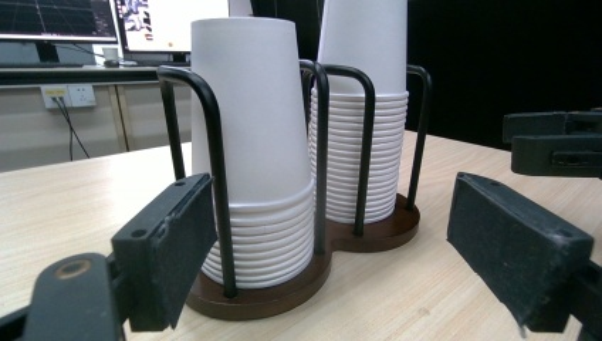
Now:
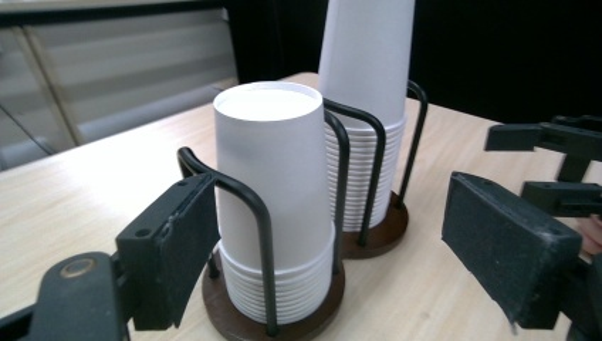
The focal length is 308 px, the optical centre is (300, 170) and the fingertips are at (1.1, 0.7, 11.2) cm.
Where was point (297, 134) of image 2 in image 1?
[260, 36]
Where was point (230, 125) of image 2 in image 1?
[199, 28]
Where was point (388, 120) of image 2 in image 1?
[384, 89]
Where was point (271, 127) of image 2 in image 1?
[234, 23]
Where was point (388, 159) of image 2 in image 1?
[387, 142]
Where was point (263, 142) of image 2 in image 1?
[225, 41]
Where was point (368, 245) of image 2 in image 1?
[365, 235]
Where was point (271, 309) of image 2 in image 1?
[228, 260]
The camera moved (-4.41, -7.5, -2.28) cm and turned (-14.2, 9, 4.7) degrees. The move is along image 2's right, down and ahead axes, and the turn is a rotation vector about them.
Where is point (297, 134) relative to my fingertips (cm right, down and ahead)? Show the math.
In image 1: (260, 36)
Lens distortion: small
With the camera's turn undone = (260, 36) rotated by (14.2, -9, -4.7) degrees = (181, -69)
Shift in y = -69 - 134 = -203 px
Pixels from centre = -69 - 170 = -239 px
Depth = (focal length * move down - pixels from centre * move ahead) / shift = (308 * (-7.5) - (-239) * (-2.28)) / (-203) = (-2310 - 544.92) / (-203) = -2854.92 / (-203) = 14.1 cm
Right of the camera = (x - centre x) * depth / focal length = (297 - 300) * 14.1 / 308 = -0.1 cm
Down from the camera = (y - centre y) * depth / focal length = (134 - 170) * 14.1 / 308 = -1.6 cm
From the fingertips = (right, down, depth) - fingertips = (-0.1, -1.6, 14.1) - (1.1, 0.7, 11.2) = (-1.2, -2.3, 2.9) cm
Between the fingers? no
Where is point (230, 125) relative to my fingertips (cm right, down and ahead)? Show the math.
In image 1: (199, 28)
Lens distortion: small
With the camera's turn undone = (199, 28) rotated by (14.2, -9, -4.7) degrees = (100, -82)
Shift in y = -82 - 125 = -207 px
Pixels from centre = -82 - 170 = -252 px
Depth = (focal length * move down - pixels from centre * move ahead) / shift = (308 * (-7.5) - (-252) * (-2.28)) / (-207) = (-2310 - 574.56) / (-207) = -2884.56 / (-207) = 13.9 cm
Right of the camera = (x - centre x) * depth / focal length = (230 - 300) * 13.9 / 308 = -3.2 cm
Down from the camera = (y - centre y) * depth / focal length = (125 - 170) * 13.9 / 308 = -2.0 cm
From the fingertips = (right, down, depth) - fingertips = (-3.2, -2.0, 13.9) - (1.1, 0.7, 11.2) = (-4.3, -2.7, 2.7) cm
Between the fingers? no
